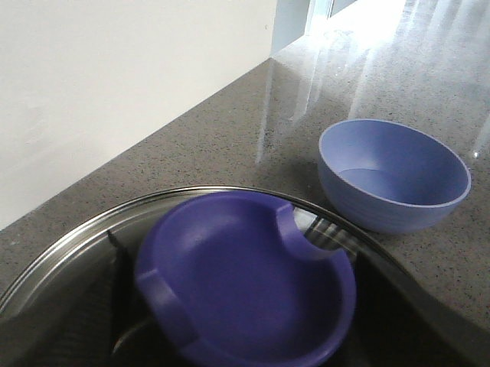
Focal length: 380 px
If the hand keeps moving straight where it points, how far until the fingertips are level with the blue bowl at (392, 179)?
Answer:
Roughly 32 cm
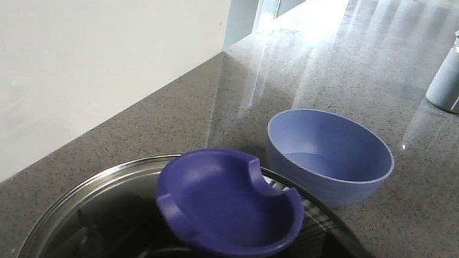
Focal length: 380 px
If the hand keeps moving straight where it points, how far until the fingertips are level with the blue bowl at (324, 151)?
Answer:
Roughly 38 cm
